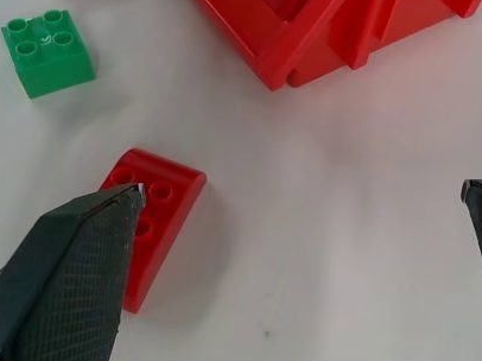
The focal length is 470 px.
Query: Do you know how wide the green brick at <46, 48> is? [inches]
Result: I'd put it at 1.2 in.
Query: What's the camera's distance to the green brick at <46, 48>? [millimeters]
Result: Somewhere near 222 mm.
